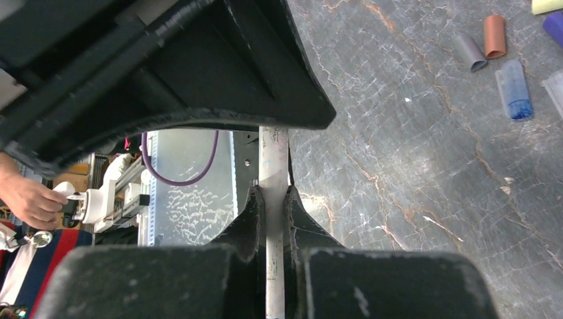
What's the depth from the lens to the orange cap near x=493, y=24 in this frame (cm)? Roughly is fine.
22 cm
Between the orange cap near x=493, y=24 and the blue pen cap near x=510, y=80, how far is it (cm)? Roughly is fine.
5 cm
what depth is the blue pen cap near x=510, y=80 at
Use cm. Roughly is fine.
21 cm
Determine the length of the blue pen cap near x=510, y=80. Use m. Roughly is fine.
0.04 m
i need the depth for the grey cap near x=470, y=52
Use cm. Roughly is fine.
23 cm
